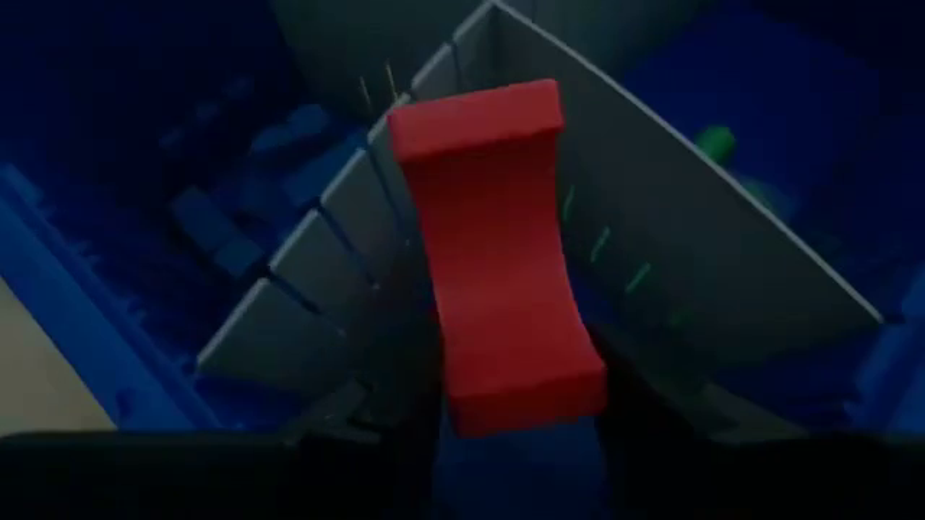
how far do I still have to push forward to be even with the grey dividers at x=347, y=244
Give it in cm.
That'd be 10.5 centimetres.
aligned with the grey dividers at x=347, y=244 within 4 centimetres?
Nope.
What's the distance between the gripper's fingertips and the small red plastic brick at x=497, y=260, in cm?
It's 2.2 centimetres.
